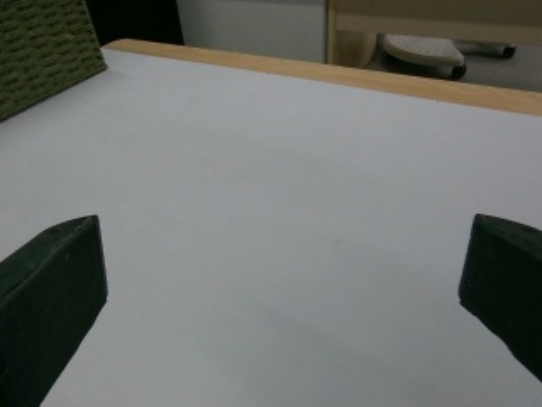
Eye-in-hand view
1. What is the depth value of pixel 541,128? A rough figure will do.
0.33 m.
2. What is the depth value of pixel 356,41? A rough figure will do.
1.68 m.
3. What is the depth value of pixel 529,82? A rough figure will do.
1.65 m.
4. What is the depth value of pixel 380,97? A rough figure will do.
0.39 m.
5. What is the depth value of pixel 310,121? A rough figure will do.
0.37 m.
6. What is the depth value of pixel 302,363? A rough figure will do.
0.19 m.
